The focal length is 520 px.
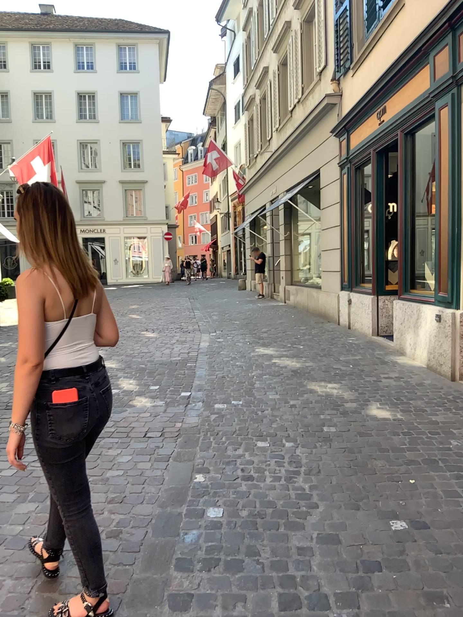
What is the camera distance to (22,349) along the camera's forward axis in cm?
167

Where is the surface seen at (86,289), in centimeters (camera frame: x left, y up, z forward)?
(51, 6, 180)

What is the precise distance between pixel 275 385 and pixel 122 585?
305cm

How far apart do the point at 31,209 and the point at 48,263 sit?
0.18 metres

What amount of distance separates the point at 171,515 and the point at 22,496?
866mm

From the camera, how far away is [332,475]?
304 centimetres

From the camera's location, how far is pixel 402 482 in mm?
2898

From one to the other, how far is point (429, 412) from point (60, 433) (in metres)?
3.19

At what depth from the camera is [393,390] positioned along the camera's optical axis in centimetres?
470

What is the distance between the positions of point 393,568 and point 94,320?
158 cm

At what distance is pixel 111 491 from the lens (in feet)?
9.41

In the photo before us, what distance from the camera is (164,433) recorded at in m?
3.79

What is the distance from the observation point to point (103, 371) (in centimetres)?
191

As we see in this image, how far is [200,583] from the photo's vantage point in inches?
82.0

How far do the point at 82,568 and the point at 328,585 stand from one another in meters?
0.96

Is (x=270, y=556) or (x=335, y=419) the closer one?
(x=270, y=556)

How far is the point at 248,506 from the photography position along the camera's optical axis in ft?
8.80

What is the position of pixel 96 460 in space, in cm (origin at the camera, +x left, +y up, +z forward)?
(88, -99, 333)

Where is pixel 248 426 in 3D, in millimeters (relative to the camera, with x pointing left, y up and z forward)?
(-120, -906, 3893)
